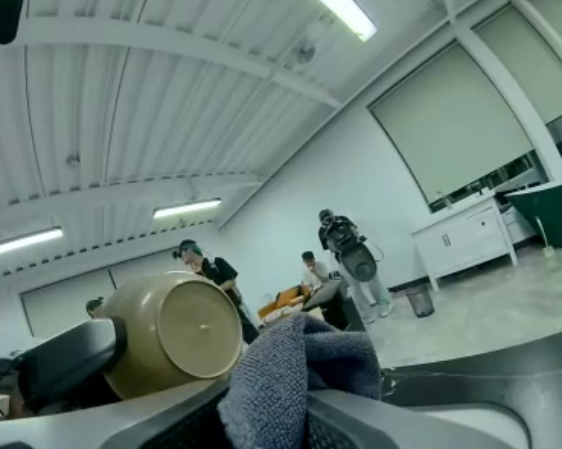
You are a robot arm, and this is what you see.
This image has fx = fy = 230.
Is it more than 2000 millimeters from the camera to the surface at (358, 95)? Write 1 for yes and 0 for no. 1
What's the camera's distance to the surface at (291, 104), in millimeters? 2996 millimeters
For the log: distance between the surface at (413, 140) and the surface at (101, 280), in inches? 214.8 inches
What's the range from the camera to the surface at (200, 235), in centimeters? 500.8 centimeters
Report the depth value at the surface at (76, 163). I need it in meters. 1.820 meters
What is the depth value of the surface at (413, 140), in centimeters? 295.4 centimeters
